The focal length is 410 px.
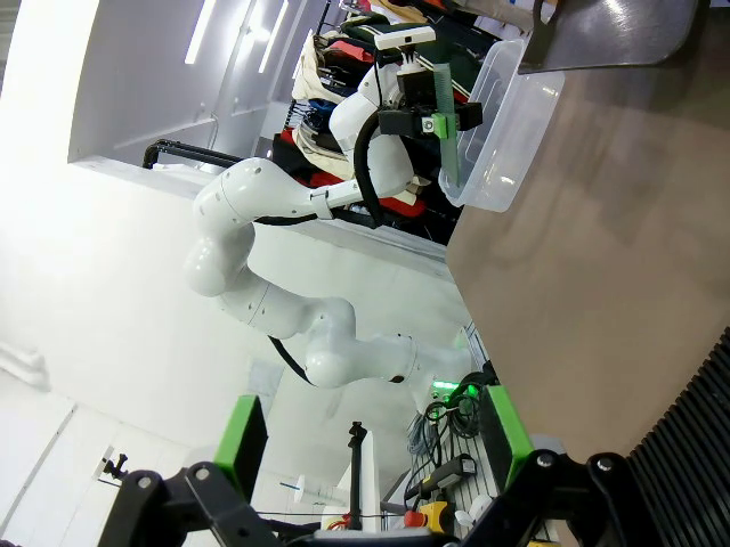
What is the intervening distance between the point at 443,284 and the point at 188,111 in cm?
256.9

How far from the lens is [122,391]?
2319mm

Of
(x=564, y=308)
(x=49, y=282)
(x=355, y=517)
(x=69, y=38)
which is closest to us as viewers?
(x=564, y=308)

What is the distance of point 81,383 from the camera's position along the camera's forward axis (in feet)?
7.550

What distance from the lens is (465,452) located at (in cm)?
83.6

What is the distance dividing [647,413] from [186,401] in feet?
8.271

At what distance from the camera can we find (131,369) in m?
2.230

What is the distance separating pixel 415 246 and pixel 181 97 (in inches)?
87.46

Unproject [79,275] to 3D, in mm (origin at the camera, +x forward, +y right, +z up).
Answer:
(1953, -1643, 40)

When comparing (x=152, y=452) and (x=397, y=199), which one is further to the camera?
(x=152, y=452)

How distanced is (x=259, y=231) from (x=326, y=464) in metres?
1.513

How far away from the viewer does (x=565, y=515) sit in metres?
0.087

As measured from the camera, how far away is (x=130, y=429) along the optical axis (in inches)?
96.81

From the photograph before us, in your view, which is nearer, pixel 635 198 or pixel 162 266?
pixel 635 198

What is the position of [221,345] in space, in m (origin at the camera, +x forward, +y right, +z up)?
(2.130, -0.789, -0.347)

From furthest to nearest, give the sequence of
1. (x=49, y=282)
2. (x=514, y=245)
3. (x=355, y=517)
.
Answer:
(x=49, y=282) > (x=355, y=517) > (x=514, y=245)

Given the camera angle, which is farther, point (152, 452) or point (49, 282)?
point (152, 452)

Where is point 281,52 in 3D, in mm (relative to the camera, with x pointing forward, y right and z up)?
(4923, -1165, 3124)

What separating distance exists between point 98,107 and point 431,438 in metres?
2.247

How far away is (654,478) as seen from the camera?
25.6 centimetres

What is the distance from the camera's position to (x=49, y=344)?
215.2 centimetres

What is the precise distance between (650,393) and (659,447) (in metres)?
0.058

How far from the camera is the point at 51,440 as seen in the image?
2039 mm
